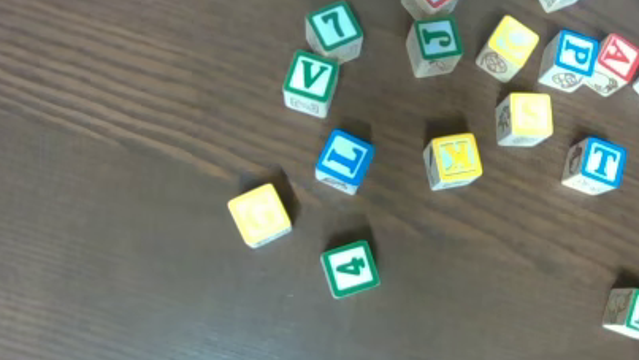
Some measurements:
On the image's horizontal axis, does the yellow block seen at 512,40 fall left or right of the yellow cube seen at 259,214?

right

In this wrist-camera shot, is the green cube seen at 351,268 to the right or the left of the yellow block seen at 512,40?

left

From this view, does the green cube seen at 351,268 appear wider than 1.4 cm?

yep

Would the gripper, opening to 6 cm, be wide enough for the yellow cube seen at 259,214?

yep

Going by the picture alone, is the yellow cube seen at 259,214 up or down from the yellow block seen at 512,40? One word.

down

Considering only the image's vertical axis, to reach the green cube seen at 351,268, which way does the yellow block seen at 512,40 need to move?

down

